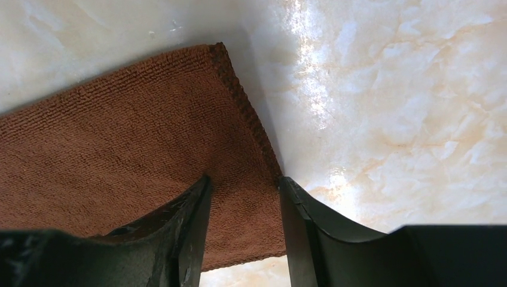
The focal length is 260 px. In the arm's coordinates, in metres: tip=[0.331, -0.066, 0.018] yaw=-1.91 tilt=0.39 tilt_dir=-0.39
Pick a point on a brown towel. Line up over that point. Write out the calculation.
Brown towel: pixel (110, 146)
Where the gripper would land: (246, 180)
Gap right in the picture ≈ -0.071 m
Gap up in the picture ≈ 0.024 m
Picture right, in the arm's axes = (cos(yaw), sin(yaw)) = (cos(-1.91), sin(-1.91)) = (-0.333, -0.943)
Picture up, in the arm's axes = (-sin(yaw), cos(yaw)) = (0.943, -0.333)
Move = gap right × picture right + gap up × picture up = -0.071 × (-0.333, -0.943) + 0.024 × (0.943, -0.333) = (0.046, 0.059) m
New position = tip + move = (0.331, -0.066) + (0.046, 0.059) = (0.377, -0.007) m
Length of the move = √(0.046² + 0.059²) = 0.075 m
Lined up before the move (within 0.02 m)? 0.075 ≥ 0.02, so no
